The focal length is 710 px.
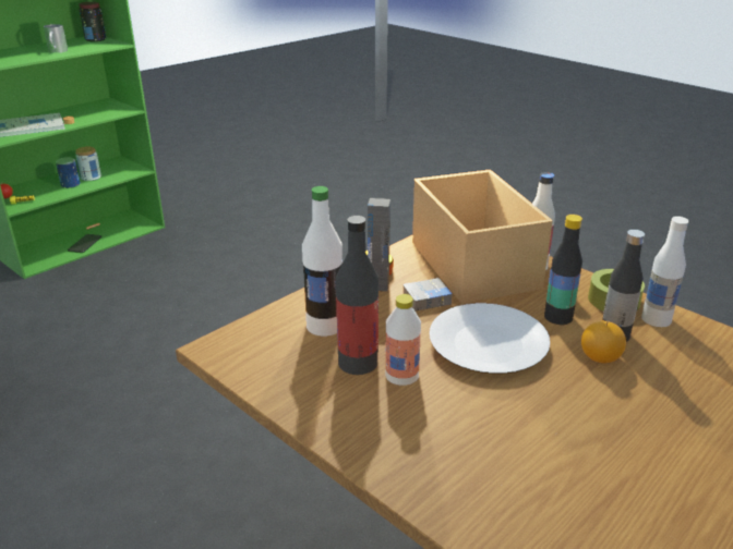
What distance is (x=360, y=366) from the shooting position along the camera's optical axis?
4.316 feet

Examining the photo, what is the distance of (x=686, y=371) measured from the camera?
4.343 ft

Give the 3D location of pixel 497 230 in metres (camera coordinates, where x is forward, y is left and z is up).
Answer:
(1.470, -0.273, 0.092)

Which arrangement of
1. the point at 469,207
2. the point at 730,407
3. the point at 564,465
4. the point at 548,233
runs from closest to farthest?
the point at 564,465 → the point at 730,407 → the point at 548,233 → the point at 469,207

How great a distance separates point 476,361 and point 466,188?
545 mm

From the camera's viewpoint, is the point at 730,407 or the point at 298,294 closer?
the point at 730,407

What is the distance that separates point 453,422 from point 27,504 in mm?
1284

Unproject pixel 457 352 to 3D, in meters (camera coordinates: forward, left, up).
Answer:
(1.373, -0.176, -0.151)

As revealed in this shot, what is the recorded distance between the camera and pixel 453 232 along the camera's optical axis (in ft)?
4.980

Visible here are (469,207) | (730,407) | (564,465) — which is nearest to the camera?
(564,465)

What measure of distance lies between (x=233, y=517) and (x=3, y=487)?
0.639 meters

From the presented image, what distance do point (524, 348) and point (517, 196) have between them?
40.0 cm

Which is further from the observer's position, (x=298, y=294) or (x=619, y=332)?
(x=298, y=294)

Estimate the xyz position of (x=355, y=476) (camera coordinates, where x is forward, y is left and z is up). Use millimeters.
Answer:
(1107, 17, -313)

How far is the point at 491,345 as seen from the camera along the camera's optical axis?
1.394 m

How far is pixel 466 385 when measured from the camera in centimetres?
129.7

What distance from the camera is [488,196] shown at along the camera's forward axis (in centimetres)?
176.7

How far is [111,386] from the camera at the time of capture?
91.21 inches

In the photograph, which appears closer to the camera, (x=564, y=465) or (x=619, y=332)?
(x=564, y=465)

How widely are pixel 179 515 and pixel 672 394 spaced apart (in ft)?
4.122

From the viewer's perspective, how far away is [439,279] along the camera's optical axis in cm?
157.1

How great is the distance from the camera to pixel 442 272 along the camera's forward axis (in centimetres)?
161.7

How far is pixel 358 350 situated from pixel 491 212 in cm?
63.9
